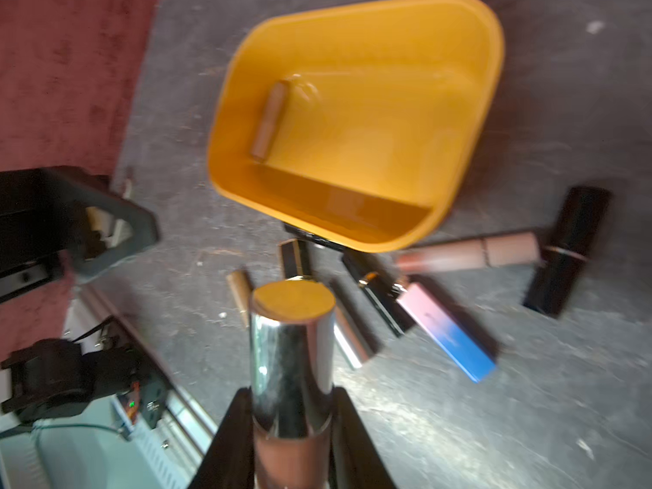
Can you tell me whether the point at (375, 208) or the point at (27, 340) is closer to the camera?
The point at (375, 208)
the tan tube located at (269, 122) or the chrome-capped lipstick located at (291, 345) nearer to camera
The chrome-capped lipstick
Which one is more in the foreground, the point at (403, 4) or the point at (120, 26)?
The point at (403, 4)
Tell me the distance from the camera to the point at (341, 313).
Approximately 0.264 m
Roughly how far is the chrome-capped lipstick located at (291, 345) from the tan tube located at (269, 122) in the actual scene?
Approximately 0.298 m
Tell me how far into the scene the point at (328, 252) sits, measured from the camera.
Approximately 0.292 m
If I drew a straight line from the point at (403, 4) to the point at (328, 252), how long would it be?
Approximately 0.190 m
